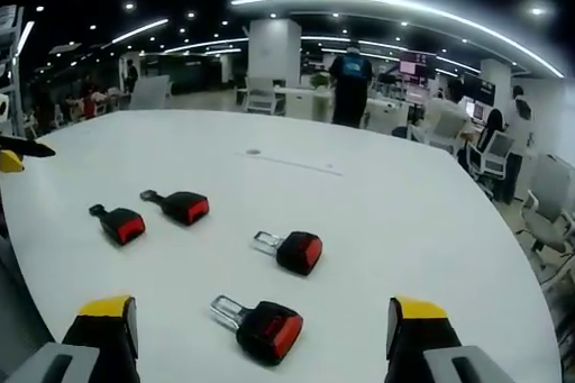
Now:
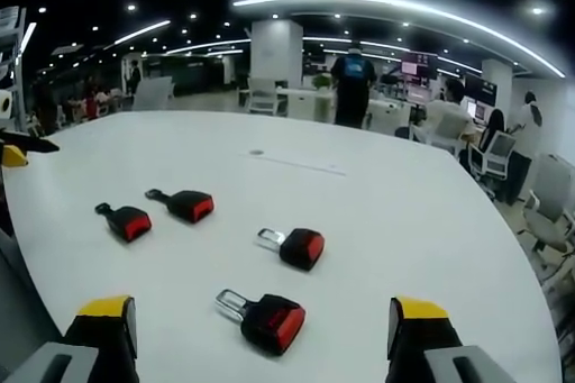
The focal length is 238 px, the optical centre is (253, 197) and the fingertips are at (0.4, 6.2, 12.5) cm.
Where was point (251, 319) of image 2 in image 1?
[246, 327]
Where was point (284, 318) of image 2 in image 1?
[281, 326]
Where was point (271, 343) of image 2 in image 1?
[267, 352]
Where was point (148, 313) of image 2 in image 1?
[146, 317]
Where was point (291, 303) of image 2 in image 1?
[288, 311]
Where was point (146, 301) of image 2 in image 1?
[144, 304]
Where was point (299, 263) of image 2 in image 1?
[296, 268]
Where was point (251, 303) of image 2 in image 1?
[246, 310]
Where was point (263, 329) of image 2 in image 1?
[259, 338]
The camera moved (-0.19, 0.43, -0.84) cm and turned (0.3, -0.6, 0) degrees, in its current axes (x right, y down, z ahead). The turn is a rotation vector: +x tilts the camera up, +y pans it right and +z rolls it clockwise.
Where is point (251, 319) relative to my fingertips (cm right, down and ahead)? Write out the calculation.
Same point in image 1: (246, 327)
Lens distortion: too large to triangulate
Depth ≈ 19.1 cm
Right of the camera ≈ -0.2 cm
Down from the camera ≈ 10.8 cm
From the fingertips = (right, down, depth) - fingertips = (-0.2, 10.8, 19.1) - (0.4, 6.2, 12.5) = (-0.6, 4.6, 6.6) cm
Between the fingers? no
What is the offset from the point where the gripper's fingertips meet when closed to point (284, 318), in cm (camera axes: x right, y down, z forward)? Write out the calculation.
Same point in image 1: (281, 326)
Lens distortion: too large to triangulate
Depth ≈ 18.9 cm
Right of the camera ≈ 2.7 cm
Down from the camera ≈ 10.7 cm
From the fingertips = (right, down, depth) - fingertips = (2.7, 10.7, 18.9) - (0.4, 6.2, 12.5) = (2.3, 4.5, 6.4) cm
Between the fingers? no
